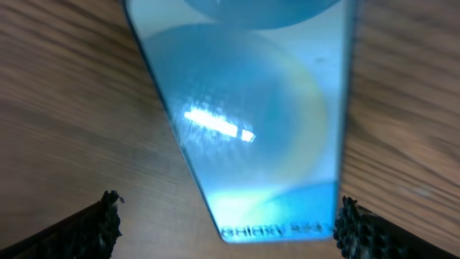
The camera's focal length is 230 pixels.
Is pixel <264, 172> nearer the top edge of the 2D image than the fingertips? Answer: yes
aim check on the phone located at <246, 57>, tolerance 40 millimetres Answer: no
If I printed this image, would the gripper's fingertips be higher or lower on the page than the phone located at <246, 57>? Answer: lower
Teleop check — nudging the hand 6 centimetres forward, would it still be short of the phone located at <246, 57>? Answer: no
